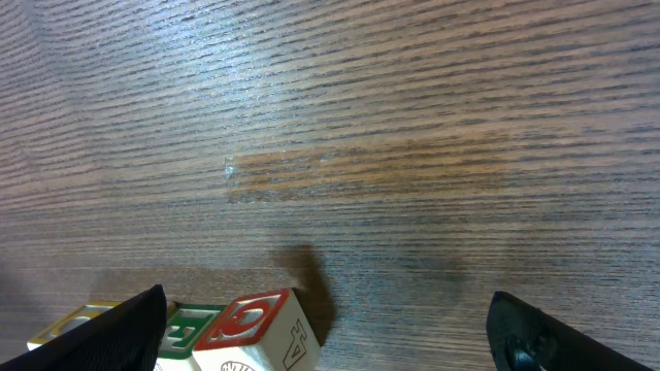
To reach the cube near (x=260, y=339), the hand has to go left.
